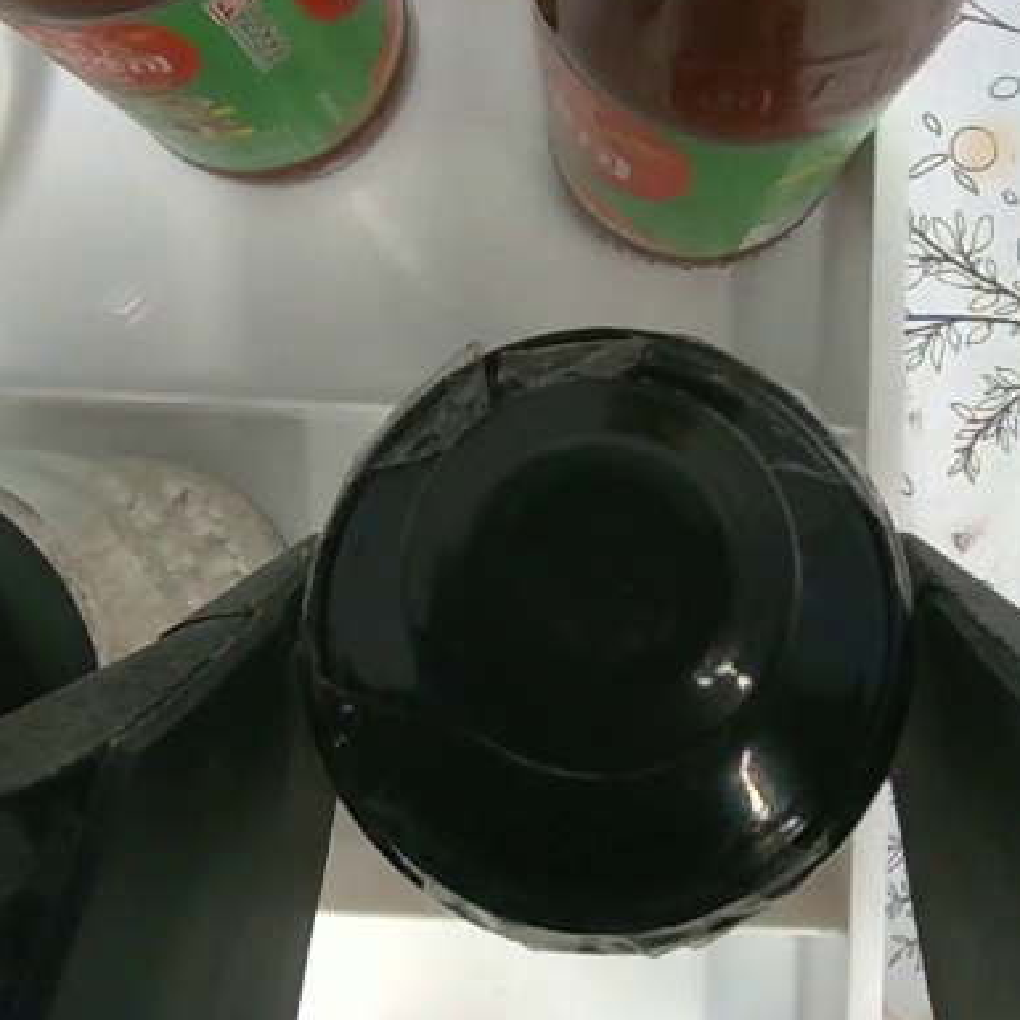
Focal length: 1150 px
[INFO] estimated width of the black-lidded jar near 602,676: 5.6 cm
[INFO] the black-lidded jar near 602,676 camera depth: 10.1 cm
